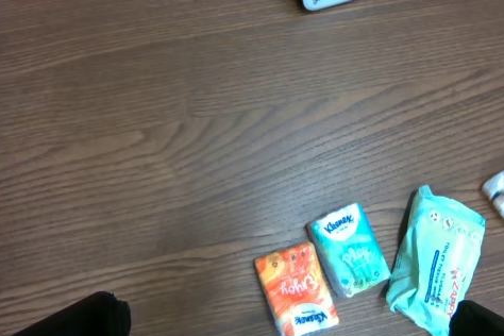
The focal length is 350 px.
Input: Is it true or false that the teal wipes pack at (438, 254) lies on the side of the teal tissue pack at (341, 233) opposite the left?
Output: true
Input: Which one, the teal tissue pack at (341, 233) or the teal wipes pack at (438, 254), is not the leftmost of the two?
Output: the teal wipes pack
